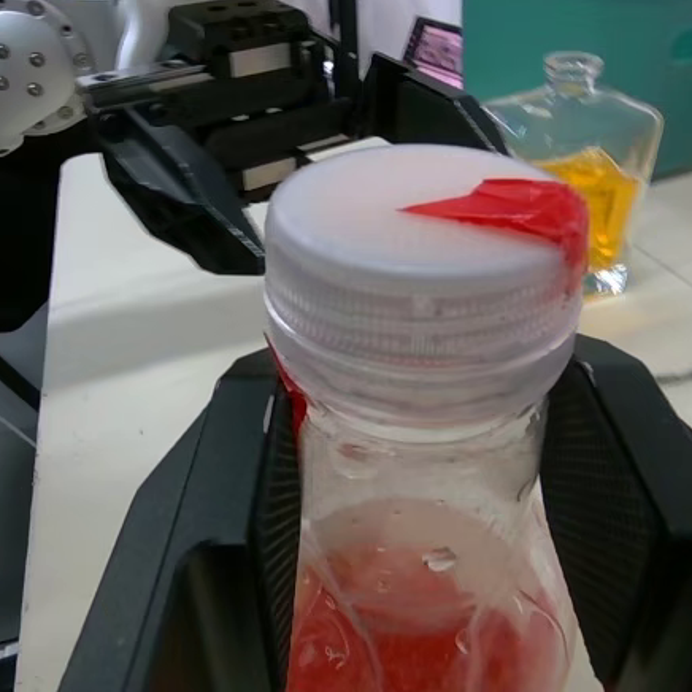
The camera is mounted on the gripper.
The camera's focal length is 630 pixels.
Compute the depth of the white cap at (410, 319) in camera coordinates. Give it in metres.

0.062 metres, roughly.

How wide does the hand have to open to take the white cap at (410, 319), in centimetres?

My estimate is 3.3 centimetres.

